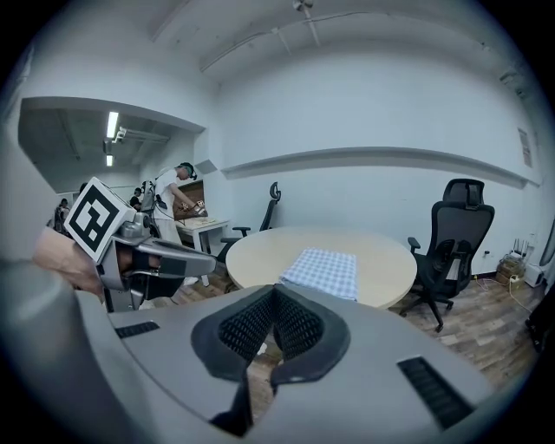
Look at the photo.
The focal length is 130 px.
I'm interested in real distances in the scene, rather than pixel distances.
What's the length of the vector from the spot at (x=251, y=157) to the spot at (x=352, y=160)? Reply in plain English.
The distance separating the spot at (x=251, y=157) and the spot at (x=352, y=160) is roughly 118.6cm.

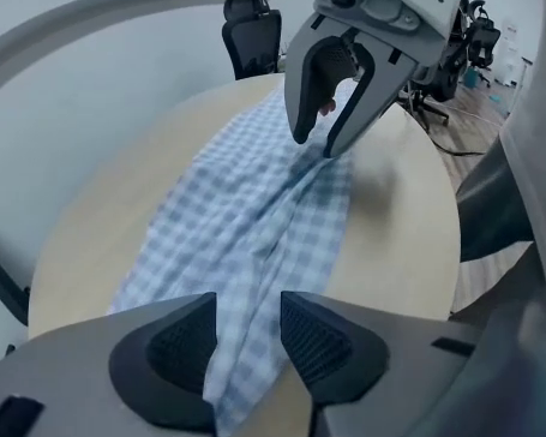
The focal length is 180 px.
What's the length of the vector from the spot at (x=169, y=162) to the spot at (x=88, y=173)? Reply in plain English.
The distance separating the spot at (x=169, y=162) and the spot at (x=88, y=173) is roughly 81.5cm.

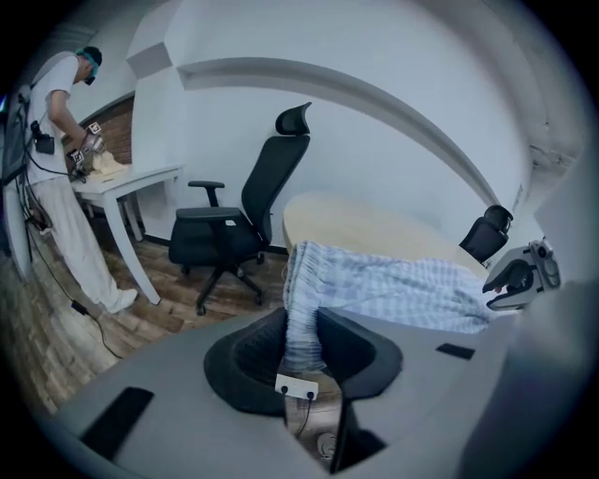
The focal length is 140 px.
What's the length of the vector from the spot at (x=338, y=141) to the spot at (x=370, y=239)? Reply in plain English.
The distance separating the spot at (x=338, y=141) and the spot at (x=370, y=239) is roughly 89.7cm.

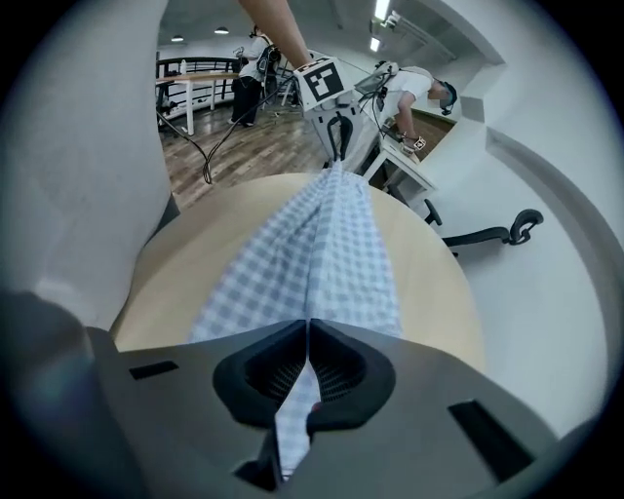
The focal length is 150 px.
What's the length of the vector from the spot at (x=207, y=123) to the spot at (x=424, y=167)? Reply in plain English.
The distance separating the spot at (x=207, y=123) and the spot at (x=424, y=167) is roughly 280.0cm.

